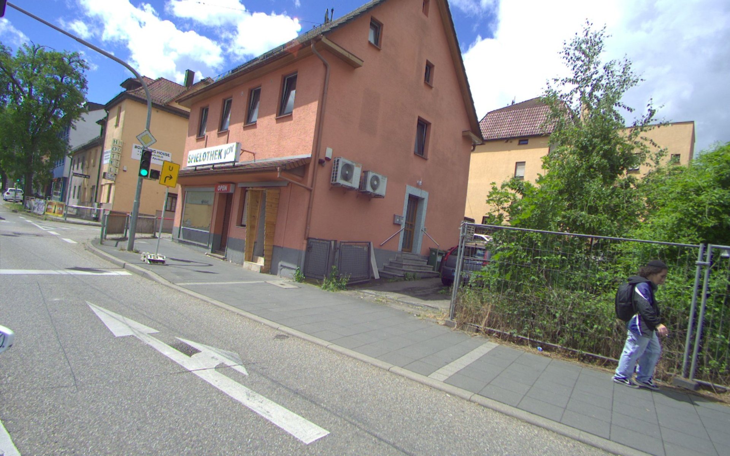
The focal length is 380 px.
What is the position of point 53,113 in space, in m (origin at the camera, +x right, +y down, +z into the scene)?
(-25.27, -9.68, 30.23)

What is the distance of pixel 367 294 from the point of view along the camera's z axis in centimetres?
955

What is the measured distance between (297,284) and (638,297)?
7.35m

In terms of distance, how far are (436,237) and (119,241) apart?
12.5 m

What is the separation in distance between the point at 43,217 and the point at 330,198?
77.3 feet

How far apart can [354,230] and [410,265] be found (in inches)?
99.1

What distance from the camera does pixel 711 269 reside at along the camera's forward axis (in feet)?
17.0

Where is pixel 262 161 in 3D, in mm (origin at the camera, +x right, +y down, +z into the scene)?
(-3463, -2451, 12419)

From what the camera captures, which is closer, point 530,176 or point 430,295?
point 430,295

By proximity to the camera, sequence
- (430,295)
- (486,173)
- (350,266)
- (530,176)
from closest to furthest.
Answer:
(430,295) < (350,266) < (530,176) < (486,173)

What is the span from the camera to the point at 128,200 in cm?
2577

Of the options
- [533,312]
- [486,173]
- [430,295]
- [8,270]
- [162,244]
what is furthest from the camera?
[486,173]

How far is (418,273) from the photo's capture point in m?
13.1

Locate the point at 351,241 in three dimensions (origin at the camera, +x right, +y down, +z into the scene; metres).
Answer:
(-0.49, 0.11, 11.96)

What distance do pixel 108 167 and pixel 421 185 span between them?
24.3 meters

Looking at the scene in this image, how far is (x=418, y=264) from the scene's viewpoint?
13984mm

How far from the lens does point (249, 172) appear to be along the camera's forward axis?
1137 centimetres

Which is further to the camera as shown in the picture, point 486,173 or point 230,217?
point 486,173

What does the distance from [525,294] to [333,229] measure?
240 inches

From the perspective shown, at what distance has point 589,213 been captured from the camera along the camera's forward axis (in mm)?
7907

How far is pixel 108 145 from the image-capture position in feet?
90.8

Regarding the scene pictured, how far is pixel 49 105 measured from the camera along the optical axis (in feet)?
99.0
